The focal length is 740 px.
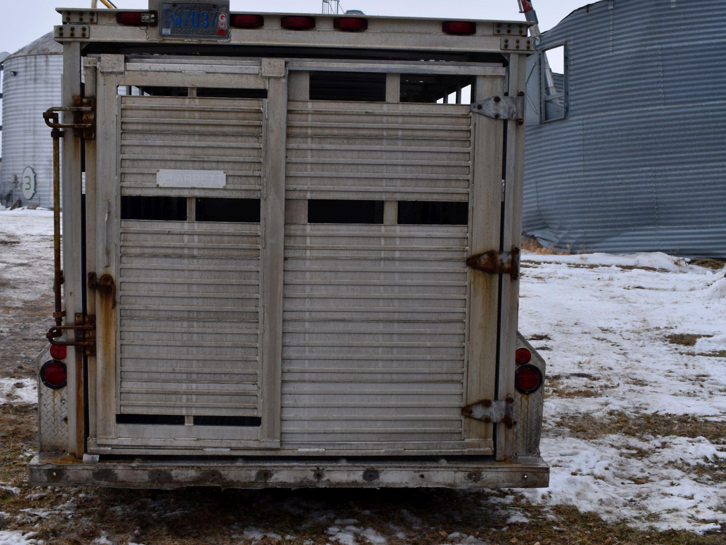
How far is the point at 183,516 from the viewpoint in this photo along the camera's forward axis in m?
4.38

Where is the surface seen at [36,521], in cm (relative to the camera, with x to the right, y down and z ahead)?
(-188, 143, 420)

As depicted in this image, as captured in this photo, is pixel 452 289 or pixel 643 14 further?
pixel 643 14

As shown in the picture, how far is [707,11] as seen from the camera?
1741 cm

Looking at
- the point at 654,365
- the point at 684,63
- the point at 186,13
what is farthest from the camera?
the point at 684,63

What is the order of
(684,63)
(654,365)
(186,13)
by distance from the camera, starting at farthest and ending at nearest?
1. (684,63)
2. (654,365)
3. (186,13)

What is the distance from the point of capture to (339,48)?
3906 millimetres

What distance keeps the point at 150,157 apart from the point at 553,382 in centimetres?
568

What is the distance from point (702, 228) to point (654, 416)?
12.0 metres

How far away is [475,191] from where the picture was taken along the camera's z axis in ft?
13.2

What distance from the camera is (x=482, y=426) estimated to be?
4.14 metres

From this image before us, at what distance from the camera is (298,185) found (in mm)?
3967

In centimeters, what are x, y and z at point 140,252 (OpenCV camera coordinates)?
(-119, -11, 390)

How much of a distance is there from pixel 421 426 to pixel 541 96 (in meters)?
17.7

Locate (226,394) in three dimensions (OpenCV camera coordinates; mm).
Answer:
(-739, 658, 3975)

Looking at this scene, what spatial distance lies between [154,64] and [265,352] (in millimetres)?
1624

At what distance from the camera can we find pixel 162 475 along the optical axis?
3.88 m

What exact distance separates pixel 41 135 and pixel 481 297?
99.1 feet

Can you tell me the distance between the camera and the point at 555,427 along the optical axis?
6.55 meters

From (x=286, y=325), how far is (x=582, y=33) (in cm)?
1740

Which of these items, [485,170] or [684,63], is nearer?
[485,170]

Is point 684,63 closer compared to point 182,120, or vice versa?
point 182,120

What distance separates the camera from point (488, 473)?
4.05 m
